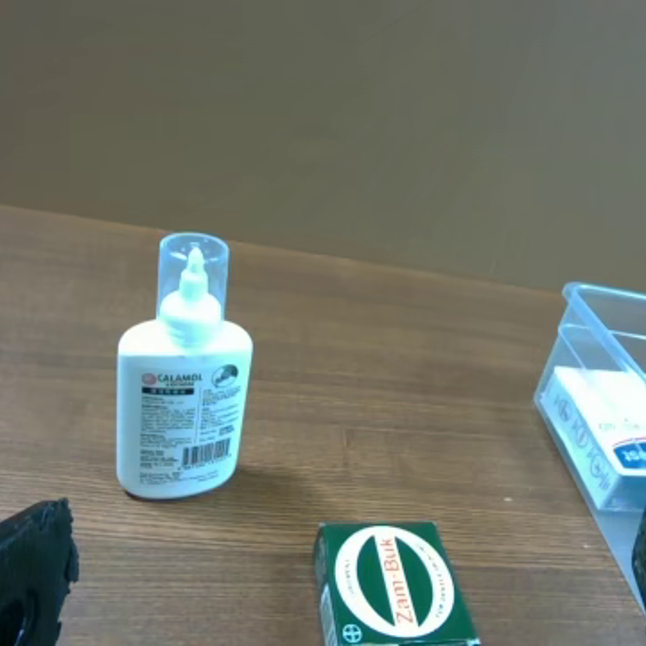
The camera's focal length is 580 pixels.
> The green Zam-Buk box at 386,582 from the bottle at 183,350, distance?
5 inches
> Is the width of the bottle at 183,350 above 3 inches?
no
